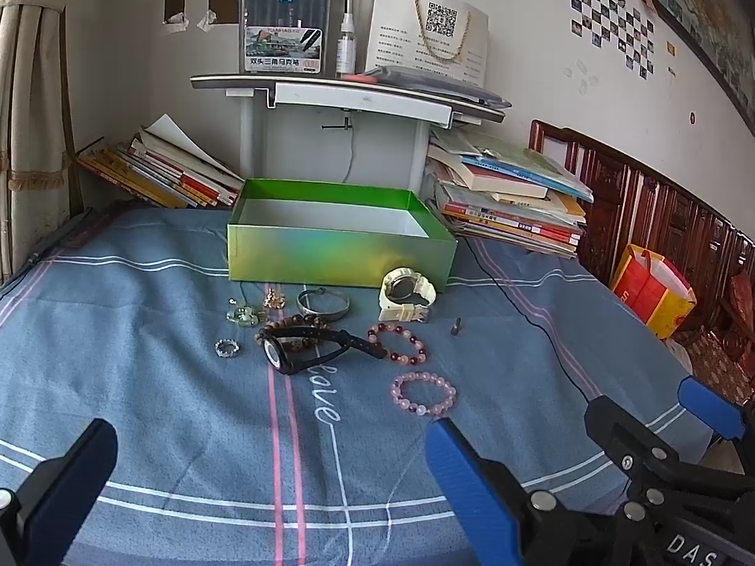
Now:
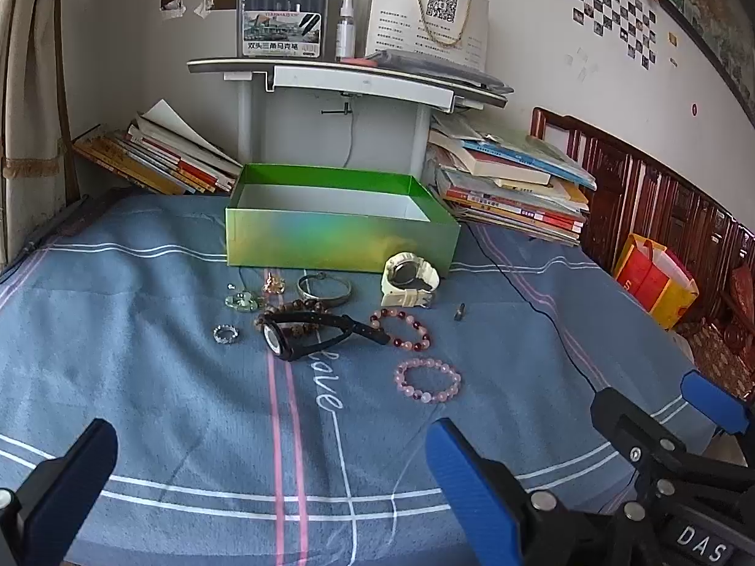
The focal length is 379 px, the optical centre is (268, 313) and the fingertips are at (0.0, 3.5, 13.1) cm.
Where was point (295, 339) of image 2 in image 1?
[295, 353]
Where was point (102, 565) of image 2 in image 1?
out of view
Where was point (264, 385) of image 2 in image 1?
[264, 398]
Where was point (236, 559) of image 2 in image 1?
[236, 564]
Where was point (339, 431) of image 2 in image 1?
[336, 443]
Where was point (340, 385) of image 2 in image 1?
[338, 398]
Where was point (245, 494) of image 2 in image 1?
[246, 502]
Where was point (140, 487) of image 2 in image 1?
[144, 495]
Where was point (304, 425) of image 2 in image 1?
[302, 437]
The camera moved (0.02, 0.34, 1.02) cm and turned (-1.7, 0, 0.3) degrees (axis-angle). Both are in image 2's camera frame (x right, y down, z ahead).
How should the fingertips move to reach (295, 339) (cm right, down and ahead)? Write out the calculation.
In image 1: (295, 353)
Lens distortion: small
Without the rotation = (295, 353) rotated by (1.7, 0, -0.3) degrees = (295, 342)
Parallax in y = 342 - 339 = 3 px, too small to triangulate
Depth ~ 34.5 cm
Right of the camera = (x - centre x) * depth / focal length = (295 - 268) * 34.5 / 379 = 2.5 cm
Down from the camera = (y - centre y) * depth / focal length = (339 - 313) * 34.5 / 379 = 2.4 cm
Offset = (right, down, depth) - fingertips = (2.5, 2.4, 34.5) - (0.0, 3.5, 13.1) = (2.5, -1.1, 21.4) cm
Would closing now pinch that exact spot? no
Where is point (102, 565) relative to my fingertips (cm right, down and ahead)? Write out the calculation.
In image 1: out of view, so can't triangulate
Depth ~ 19.8 cm
Right of the camera ~ -11.3 cm
Down from the camera ~ 17.2 cm
Offset = (right, down, depth) - fingertips = (-11.3, 17.2, 19.8) - (0.0, 3.5, 13.1) = (-11.3, 13.7, 6.7) cm
Would closing now pinch that exact spot? no
